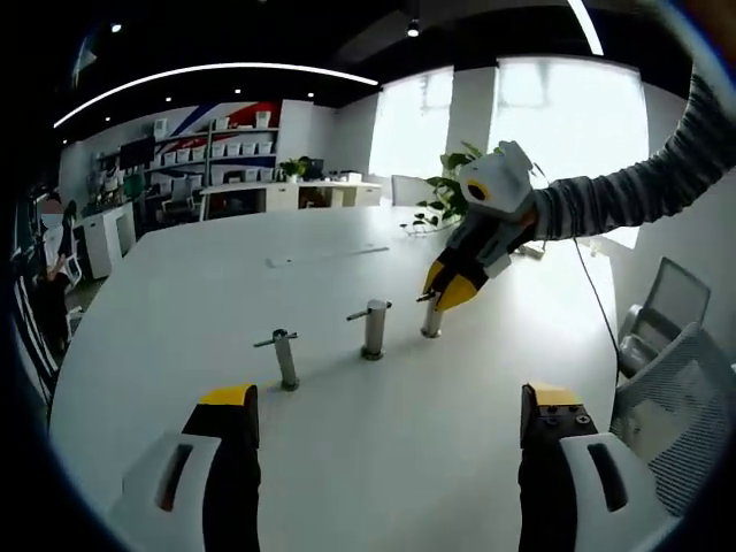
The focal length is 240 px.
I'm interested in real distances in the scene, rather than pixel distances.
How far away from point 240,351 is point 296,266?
0.822 feet

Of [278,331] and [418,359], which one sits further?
[418,359]

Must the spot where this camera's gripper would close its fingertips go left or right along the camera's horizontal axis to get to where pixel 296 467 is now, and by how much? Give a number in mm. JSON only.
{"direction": "left", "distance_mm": 69}

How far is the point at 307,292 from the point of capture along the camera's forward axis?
1.228 feet

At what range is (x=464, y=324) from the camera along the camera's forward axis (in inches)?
13.37

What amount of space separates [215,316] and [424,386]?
28.5 cm

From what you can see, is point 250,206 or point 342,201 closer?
point 342,201

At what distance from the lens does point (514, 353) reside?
0.283 metres

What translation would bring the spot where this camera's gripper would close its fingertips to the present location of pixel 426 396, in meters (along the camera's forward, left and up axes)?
(0.101, -0.038, -0.054)

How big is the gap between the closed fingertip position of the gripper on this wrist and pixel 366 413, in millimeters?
99

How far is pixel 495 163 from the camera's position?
0.209 metres

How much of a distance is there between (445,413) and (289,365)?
0.489ft

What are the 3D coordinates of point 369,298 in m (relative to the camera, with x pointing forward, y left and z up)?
(0.379, 0.021, -0.028)

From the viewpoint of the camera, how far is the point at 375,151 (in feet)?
13.398

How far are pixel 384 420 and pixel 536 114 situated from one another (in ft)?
9.510

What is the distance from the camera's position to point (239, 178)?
13.169 feet

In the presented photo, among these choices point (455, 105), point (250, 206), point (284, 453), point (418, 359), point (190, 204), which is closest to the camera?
point (284, 453)

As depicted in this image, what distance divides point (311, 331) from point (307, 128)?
5.787m

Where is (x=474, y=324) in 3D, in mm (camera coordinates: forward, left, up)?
(340, -135, -65)

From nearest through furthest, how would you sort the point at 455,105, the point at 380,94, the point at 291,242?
the point at 291,242 < the point at 455,105 < the point at 380,94

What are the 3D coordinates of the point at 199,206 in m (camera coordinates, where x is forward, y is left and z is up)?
(3.283, 3.281, 1.325)

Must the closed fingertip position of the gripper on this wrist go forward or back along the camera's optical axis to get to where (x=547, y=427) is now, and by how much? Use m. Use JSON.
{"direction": "back", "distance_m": 0.052}

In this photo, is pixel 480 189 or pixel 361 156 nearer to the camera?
pixel 480 189

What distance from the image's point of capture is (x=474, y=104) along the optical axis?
7.132 ft

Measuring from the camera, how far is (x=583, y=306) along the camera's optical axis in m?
0.439

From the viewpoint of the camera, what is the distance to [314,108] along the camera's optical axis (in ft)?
14.618

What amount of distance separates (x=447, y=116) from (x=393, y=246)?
10.213 ft
